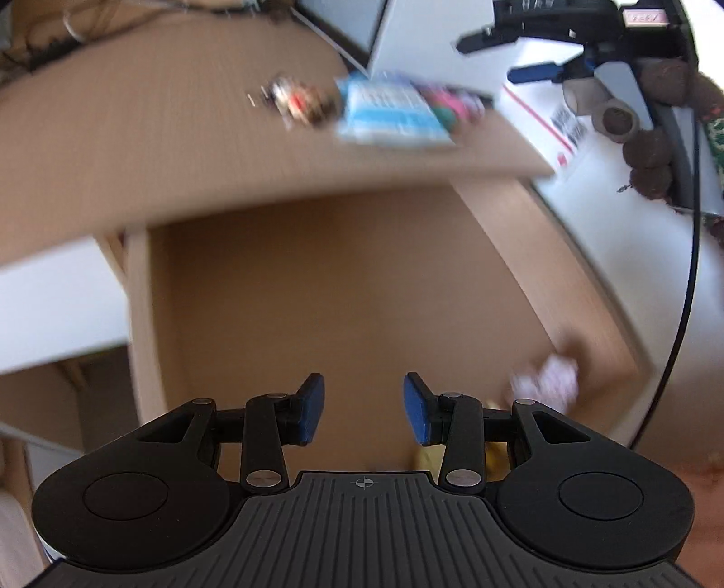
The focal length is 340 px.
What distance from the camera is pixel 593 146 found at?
293mm

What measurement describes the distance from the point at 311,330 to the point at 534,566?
27.0cm

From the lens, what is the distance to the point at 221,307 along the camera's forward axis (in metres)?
0.286

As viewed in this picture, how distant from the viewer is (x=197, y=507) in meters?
0.052

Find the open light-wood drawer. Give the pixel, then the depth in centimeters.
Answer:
(340, 294), 32.2 centimeters

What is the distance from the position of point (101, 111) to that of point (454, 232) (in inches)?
16.79

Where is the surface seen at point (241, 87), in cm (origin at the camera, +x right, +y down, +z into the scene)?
(-11.9, -21.9, 27.6)

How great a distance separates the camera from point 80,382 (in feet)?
2.456

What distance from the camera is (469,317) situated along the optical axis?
347 mm

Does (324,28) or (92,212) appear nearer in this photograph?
(92,212)

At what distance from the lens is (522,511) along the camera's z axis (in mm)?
50

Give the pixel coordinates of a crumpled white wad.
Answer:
(550, 382)

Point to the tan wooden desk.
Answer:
(159,136)

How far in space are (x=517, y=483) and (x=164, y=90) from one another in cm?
39.6

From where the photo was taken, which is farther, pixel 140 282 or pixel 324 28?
pixel 324 28

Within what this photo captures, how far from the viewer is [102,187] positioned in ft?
0.585

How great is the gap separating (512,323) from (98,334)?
45.0 centimetres

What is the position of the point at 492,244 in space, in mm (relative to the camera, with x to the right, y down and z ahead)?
(170, -80, 415)

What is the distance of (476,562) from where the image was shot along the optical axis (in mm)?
40

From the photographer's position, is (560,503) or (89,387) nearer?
(560,503)
